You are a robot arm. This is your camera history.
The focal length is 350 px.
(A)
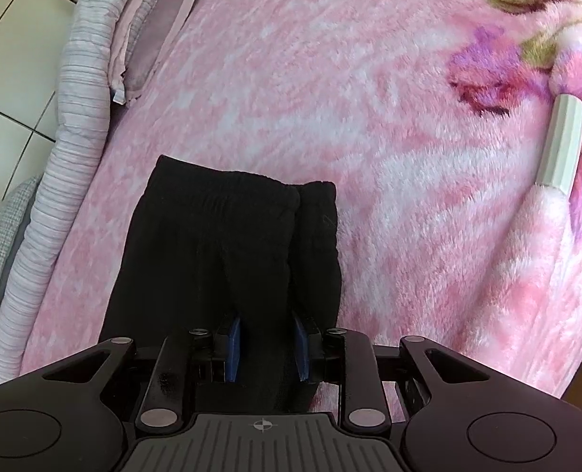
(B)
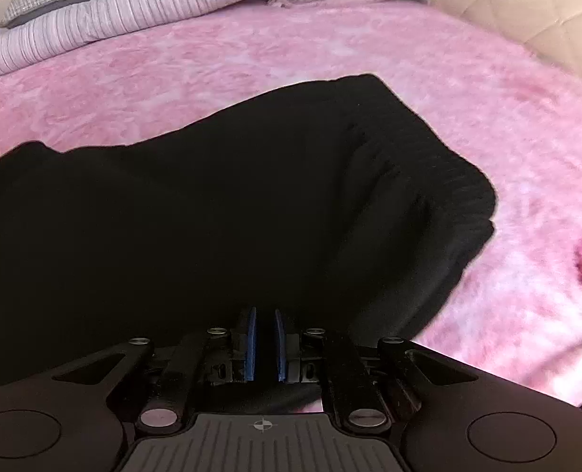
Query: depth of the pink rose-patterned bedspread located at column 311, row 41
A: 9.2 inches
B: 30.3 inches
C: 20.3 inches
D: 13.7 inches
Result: C: 20.3 inches
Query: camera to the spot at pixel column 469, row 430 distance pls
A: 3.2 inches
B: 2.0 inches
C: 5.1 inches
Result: B: 2.0 inches
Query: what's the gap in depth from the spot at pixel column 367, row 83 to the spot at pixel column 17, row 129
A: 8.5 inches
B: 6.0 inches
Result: B: 6.0 inches
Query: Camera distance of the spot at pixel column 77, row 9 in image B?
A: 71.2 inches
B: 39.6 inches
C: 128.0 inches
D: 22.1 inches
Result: D: 22.1 inches
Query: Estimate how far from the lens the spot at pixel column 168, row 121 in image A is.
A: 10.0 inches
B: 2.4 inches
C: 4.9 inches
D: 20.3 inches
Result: D: 20.3 inches
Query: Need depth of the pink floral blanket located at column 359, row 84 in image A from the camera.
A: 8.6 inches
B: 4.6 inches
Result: A: 8.6 inches
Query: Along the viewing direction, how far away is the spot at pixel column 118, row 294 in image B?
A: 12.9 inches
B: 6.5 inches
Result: B: 6.5 inches
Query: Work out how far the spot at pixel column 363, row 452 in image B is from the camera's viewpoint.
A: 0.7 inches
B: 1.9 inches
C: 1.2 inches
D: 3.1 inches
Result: B: 1.9 inches
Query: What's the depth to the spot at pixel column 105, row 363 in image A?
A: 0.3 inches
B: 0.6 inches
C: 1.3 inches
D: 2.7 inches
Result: D: 2.7 inches
